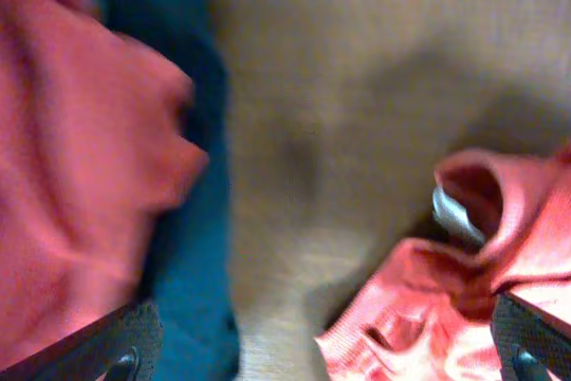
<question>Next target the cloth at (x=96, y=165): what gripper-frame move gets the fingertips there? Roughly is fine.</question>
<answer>Travel 56 millimeters left, 41 millimeters up and 7 millimeters forward.</answer>
